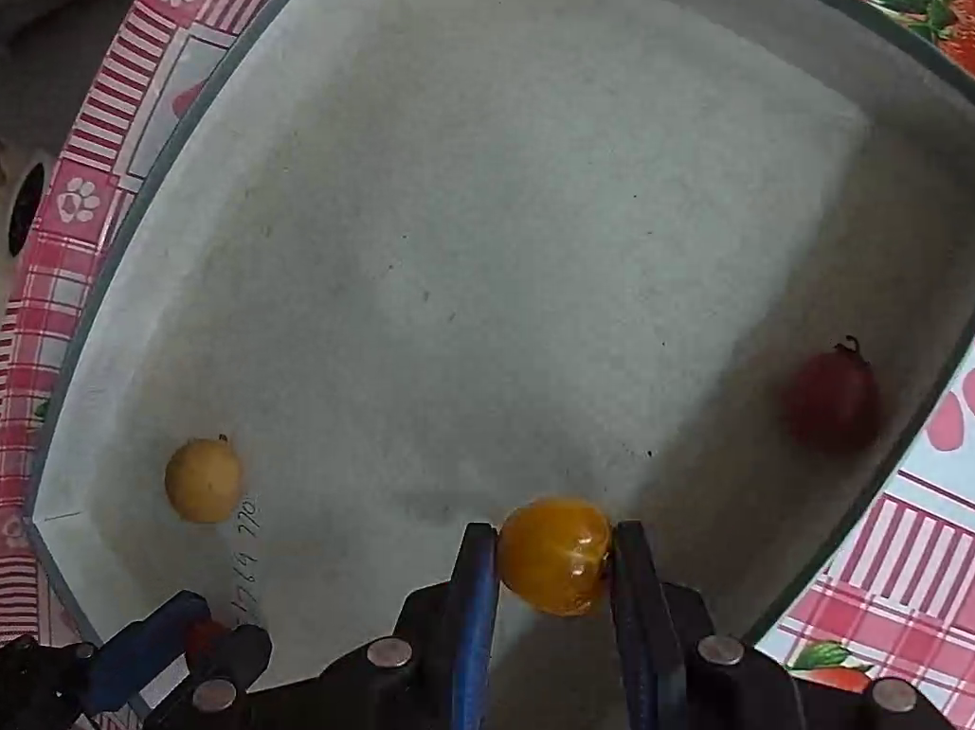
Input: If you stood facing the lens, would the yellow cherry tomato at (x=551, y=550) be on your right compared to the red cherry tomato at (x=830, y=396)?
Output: yes
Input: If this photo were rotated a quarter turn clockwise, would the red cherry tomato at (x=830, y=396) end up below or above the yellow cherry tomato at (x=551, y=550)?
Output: below
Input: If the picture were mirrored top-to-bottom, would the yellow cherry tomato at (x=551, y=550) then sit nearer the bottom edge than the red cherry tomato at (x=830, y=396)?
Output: no
